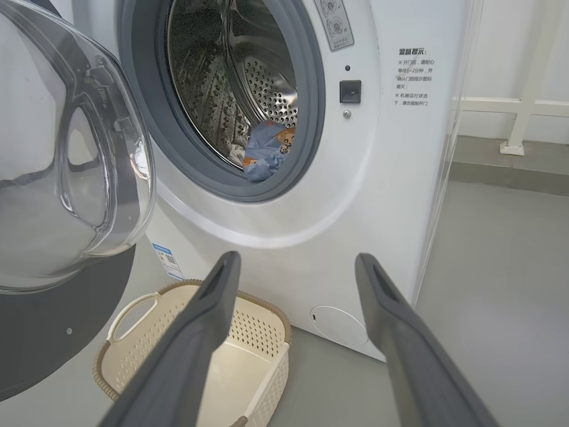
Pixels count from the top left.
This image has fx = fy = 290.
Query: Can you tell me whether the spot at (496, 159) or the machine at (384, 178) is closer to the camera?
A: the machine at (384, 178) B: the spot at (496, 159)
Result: A
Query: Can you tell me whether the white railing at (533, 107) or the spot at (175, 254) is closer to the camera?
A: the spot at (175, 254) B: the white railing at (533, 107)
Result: A
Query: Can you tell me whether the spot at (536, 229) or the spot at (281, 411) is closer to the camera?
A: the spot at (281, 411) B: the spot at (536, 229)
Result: A
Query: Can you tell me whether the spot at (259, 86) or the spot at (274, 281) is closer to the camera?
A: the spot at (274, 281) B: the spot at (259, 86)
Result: A
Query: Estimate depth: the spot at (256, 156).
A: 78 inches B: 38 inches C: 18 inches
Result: C
